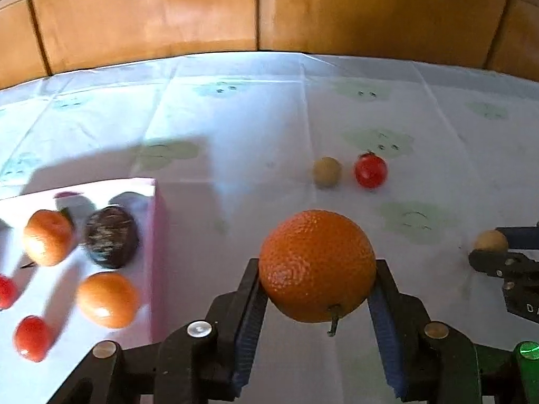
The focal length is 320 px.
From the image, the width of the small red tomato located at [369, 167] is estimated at 29 millimeters.
